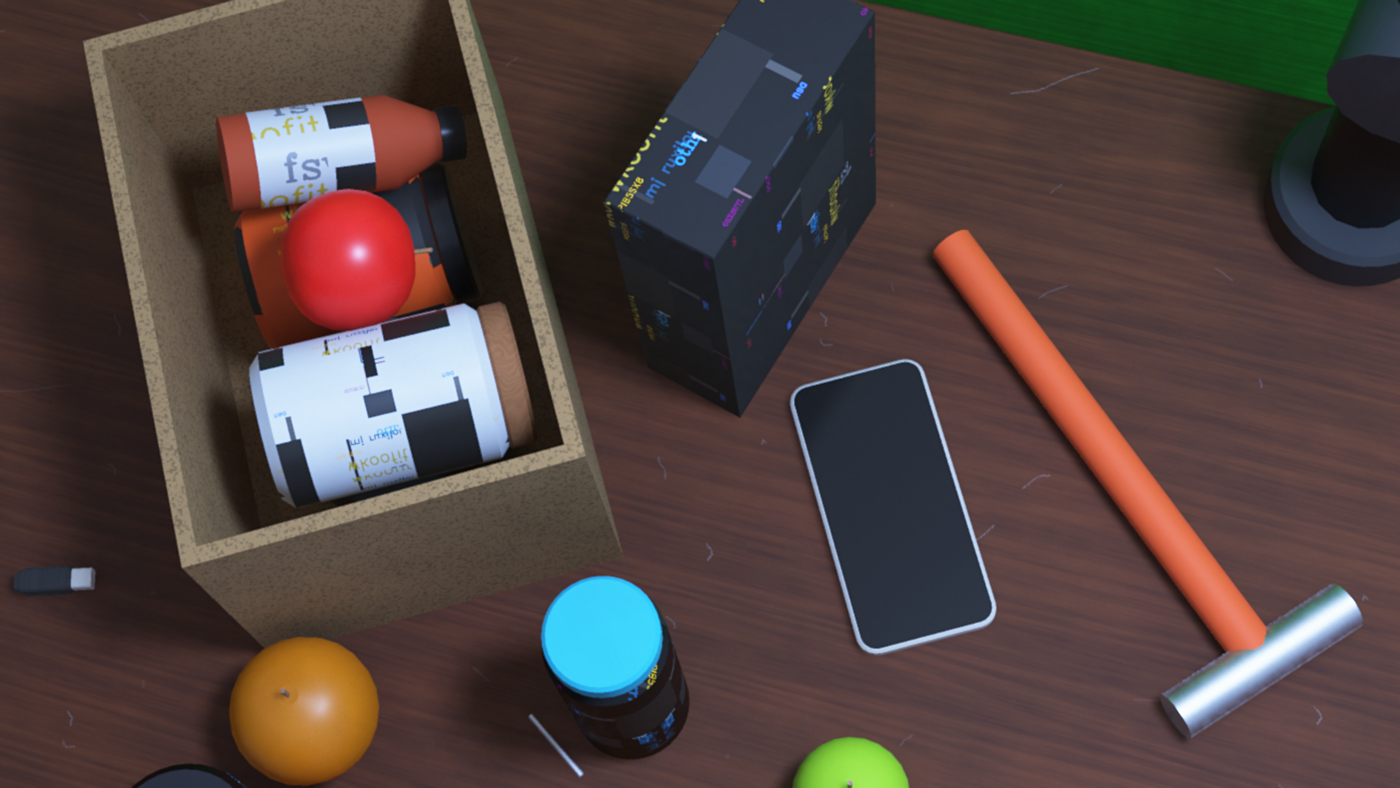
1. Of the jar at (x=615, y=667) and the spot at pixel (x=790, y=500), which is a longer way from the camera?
The spot at pixel (x=790, y=500)
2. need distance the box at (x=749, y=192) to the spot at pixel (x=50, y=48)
Approx. 2 ft
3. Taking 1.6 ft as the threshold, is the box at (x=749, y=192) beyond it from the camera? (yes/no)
Yes
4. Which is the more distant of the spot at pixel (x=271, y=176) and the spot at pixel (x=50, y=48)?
The spot at pixel (x=50, y=48)
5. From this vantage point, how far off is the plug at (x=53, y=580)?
Approx. 4 ft
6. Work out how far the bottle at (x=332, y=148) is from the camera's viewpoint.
Approx. 4 ft
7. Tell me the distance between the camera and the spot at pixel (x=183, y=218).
Approx. 4 ft
